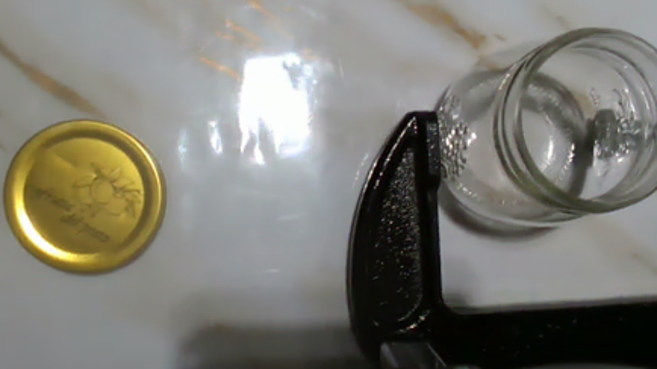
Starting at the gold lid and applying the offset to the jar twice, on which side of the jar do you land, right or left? Right
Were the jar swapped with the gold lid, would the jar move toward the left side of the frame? Yes
